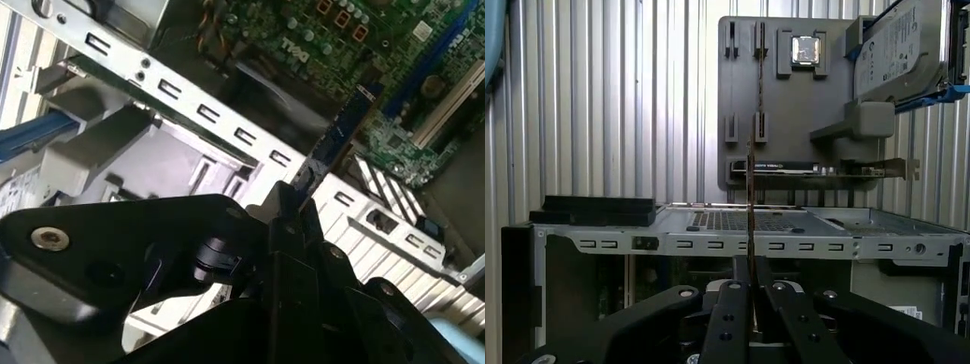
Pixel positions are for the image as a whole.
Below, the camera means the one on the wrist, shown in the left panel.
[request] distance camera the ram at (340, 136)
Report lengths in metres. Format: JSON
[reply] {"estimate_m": 0.139}
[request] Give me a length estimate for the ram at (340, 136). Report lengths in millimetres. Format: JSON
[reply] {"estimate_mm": 50}
